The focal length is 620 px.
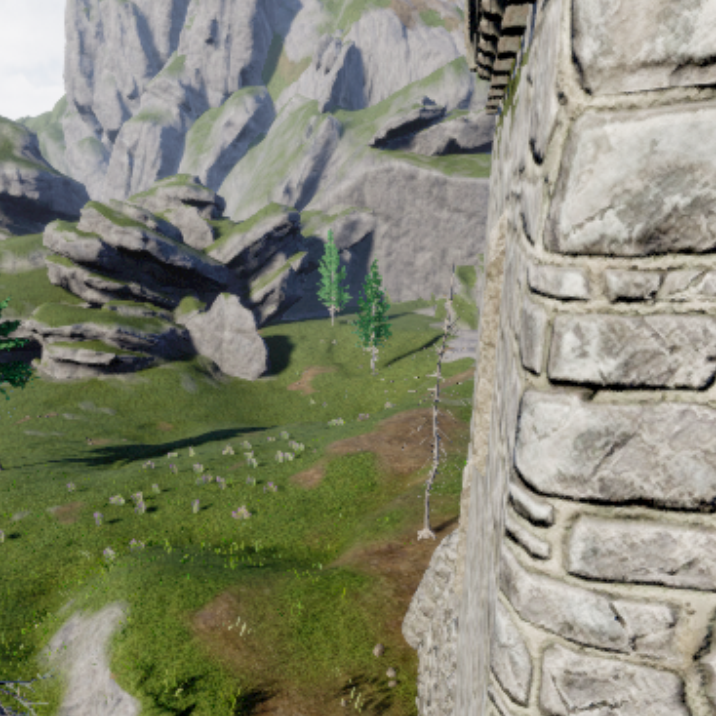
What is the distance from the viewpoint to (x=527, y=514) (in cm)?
362

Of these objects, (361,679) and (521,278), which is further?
(361,679)

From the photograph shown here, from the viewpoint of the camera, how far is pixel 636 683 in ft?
11.6

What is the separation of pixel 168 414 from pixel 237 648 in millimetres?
38673

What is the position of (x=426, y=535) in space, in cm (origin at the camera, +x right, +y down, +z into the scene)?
(216, 589, 2042)

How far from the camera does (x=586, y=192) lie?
3147 mm

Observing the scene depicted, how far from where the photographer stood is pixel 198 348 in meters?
65.5

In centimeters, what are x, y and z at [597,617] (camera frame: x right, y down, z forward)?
(129, 143, 349)

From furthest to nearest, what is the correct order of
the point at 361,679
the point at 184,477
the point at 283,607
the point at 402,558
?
1. the point at 184,477
2. the point at 402,558
3. the point at 283,607
4. the point at 361,679

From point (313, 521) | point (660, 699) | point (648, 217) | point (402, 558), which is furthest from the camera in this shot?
point (313, 521)

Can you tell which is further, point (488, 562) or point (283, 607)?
point (283, 607)

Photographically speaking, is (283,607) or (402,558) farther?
(402,558)

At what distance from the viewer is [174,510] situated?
2620 centimetres

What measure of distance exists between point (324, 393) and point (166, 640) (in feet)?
152

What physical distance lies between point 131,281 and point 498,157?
199 feet

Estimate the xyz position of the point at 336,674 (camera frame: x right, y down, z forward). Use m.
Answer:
(-0.50, 7.62, 14.19)

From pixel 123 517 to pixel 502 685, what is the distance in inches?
978

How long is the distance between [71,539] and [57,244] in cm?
4527

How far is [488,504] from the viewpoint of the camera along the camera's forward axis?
18.5ft

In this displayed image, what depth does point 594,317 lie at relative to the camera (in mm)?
3218

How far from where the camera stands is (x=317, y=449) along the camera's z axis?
105ft

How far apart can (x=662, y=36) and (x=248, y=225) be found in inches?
2852

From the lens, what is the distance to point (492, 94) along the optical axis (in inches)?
372
